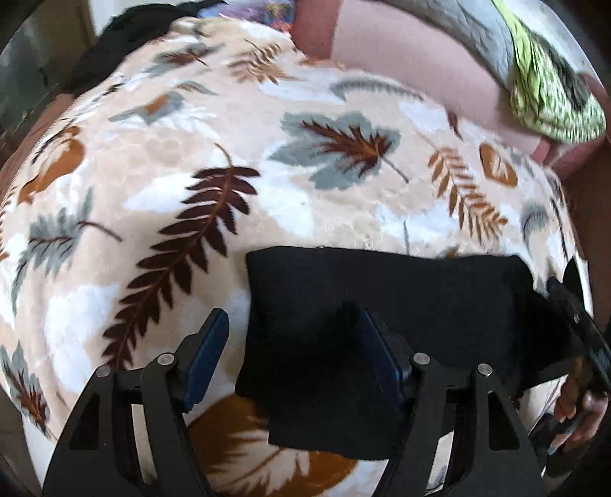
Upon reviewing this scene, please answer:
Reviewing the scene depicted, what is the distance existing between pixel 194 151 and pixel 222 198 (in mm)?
63

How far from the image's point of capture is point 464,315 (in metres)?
0.15

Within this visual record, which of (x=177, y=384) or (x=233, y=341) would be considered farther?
(x=233, y=341)

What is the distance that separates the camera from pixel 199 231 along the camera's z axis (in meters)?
0.17

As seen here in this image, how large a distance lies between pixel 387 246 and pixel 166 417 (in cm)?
18.6

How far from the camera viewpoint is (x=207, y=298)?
0.15 meters

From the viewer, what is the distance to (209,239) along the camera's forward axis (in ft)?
0.54

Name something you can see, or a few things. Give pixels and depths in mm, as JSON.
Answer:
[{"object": "leaf-print blanket", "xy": [160, 161], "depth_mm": 172}]

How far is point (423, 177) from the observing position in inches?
9.08

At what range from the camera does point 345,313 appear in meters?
0.14

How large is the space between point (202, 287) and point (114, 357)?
8.5 centimetres

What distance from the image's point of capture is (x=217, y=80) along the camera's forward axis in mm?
238

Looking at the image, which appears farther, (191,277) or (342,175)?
(342,175)

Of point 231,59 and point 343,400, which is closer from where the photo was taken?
point 343,400

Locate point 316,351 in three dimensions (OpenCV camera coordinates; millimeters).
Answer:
(13, 62, 134)

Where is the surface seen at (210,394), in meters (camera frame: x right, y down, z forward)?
(-0.053, 0.092, 0.122)

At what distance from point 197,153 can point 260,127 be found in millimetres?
73

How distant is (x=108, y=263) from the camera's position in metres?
0.13
